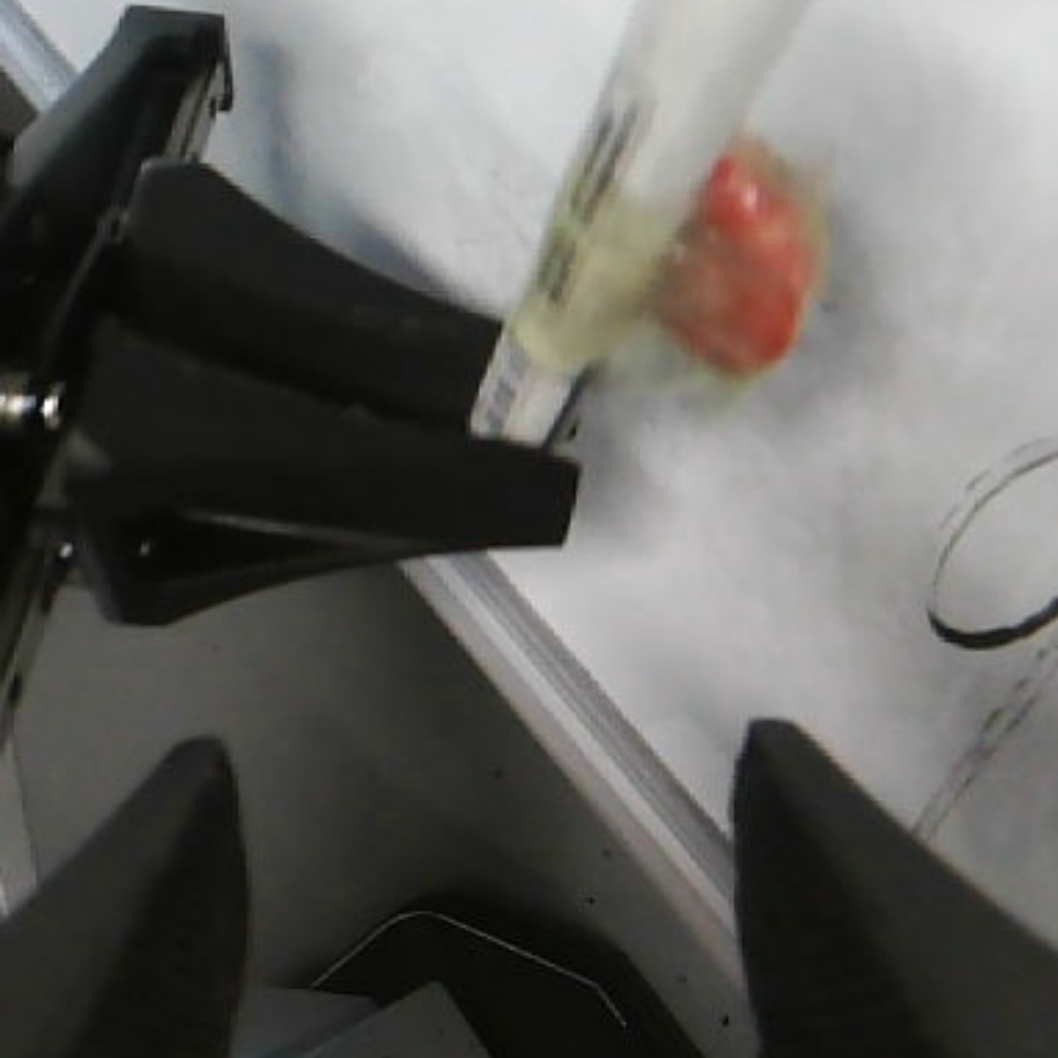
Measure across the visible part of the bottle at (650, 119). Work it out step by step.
Actual size ≈ 1.5 cm
Edges: (600, 97), (729, 154)
Size in pixels = sqrt((729 - 600)^2 + (154 - 97)^2) = 141 px
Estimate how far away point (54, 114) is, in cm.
21.8
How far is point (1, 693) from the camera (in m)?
0.18
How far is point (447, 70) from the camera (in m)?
0.26
